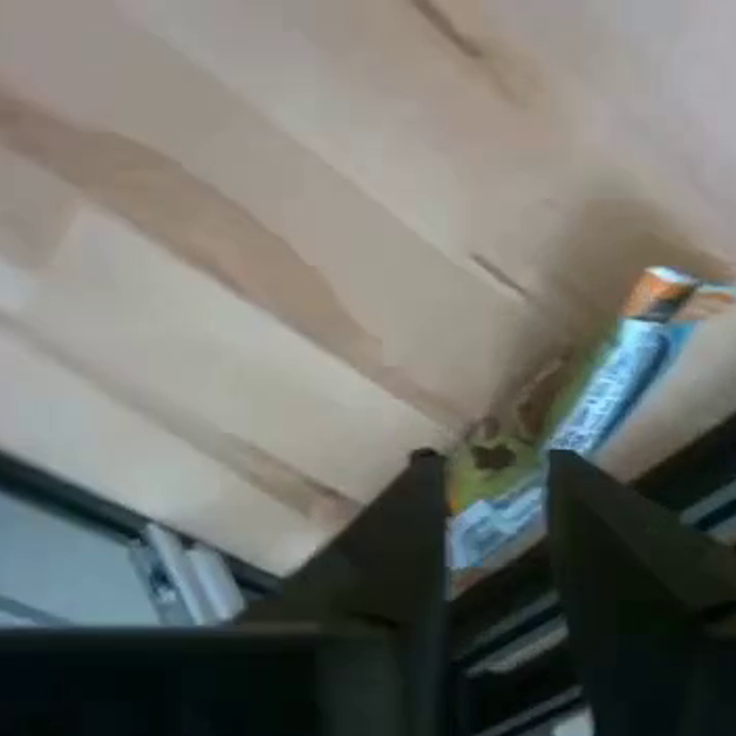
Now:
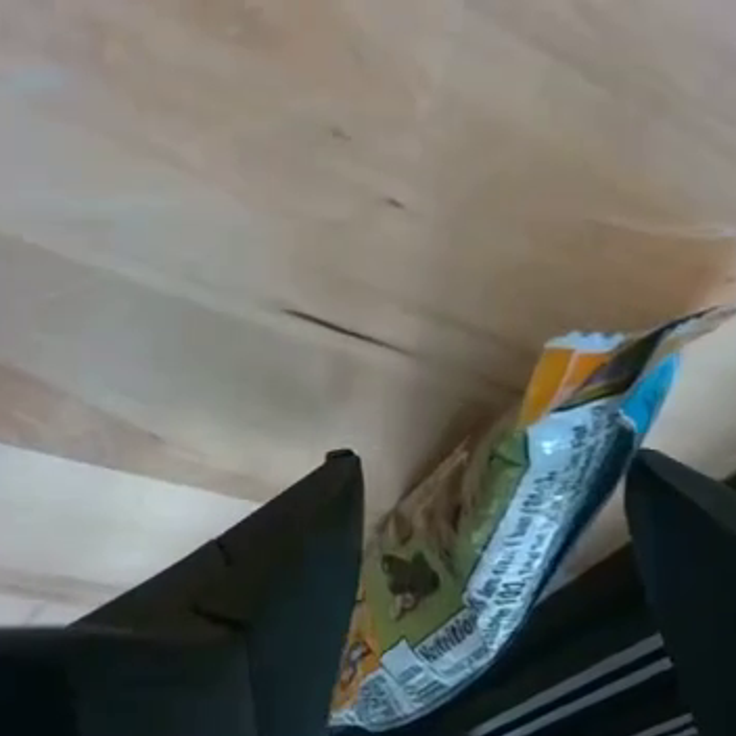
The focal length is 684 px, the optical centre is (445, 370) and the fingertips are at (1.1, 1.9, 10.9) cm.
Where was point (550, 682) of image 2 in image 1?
[552, 590]
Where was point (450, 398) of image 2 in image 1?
[544, 336]
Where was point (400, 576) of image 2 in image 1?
[484, 458]
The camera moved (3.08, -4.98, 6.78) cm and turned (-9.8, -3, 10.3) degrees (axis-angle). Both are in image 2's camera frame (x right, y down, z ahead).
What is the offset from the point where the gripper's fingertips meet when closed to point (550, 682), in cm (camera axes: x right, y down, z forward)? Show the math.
Match in image 1: (552, 590)
Lens distortion: small
Without the rotation = (552, 590) rotated by (9.8, 3, -10.3) degrees = (611, 444)
Parallax in y = 444 - 682 = -238 px
Pixels from centre = 444 - 370 = 74 px
Depth = (focal length * move down - pixels from centre * move ahead) / parallax = (684 * (-4.98) - 74 * 6.78) / (-238) = (-3406.32 - 501.72) / (-238) = -3908.04 / (-238) = 16.4 cm
Right of the camera = (x - centre x) * depth / focal length = (550 - 445) * 16.4 / 684 = 2.5 cm
Down from the camera = (y - centre y) * depth / focal length = (682 - 370) * 16.4 / 684 = 7.5 cm
From the fingertips = (right, down, depth) - fingertips = (2.5, 7.5, 16.4) - (1.1, 1.9, 10.9) = (1.4, 5.6, 5.5) cm
Between the fingers? no
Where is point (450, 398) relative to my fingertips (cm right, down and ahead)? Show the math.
Match in image 1: (544, 336)
Lens distortion: small
Without the rotation = (544, 336) rotated by (9.8, 3, -10.3) degrees = (565, 195)
Parallax in y = 195 - 398 = -203 px
Pixels from centre = 195 - 370 = -175 px
Depth = (focal length * move down - pixels from centre * move ahead) / parallax = (684 * (-4.98) - (-175) * 6.78) / (-203) = (-3406.32 - (-1186.5)) / (-203) = -2219.82 / (-203) = 10.9 cm
Right of the camera = (x - centre x) * depth / focal length = (450 - 445) * 10.9 / 684 = 0.1 cm
Down from the camera = (y - centre y) * depth / focal length = (398 - 370) * 10.9 / 684 = 0.4 cm
From the fingertips = (right, down, depth) - fingertips = (0.1, 0.4, 10.9) - (1.1, 1.9, 10.9) = (-1.0, -1.5, 0.0) cm
Between the fingers? maybe
